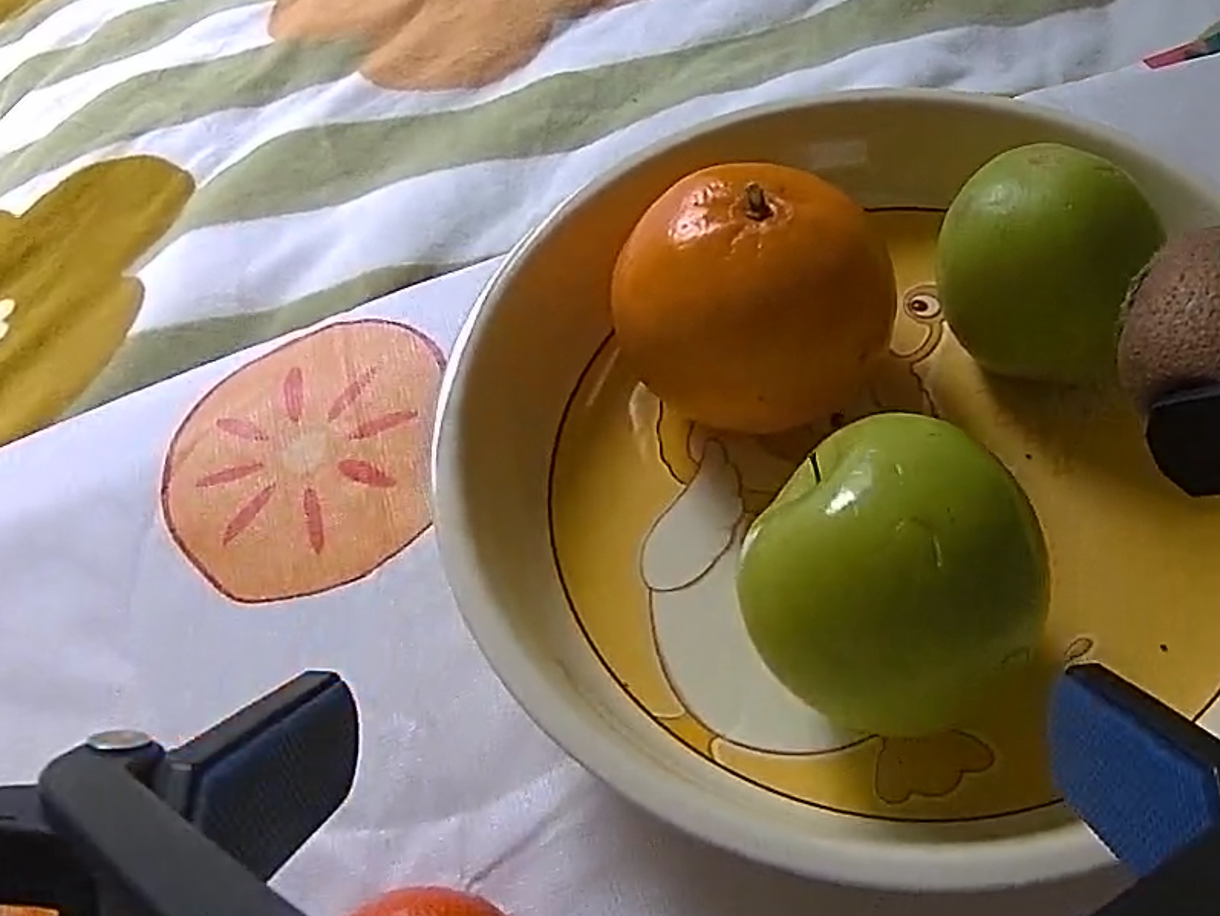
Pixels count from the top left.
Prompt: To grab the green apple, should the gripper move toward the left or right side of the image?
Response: Right

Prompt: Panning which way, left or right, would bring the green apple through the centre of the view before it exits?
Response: Right

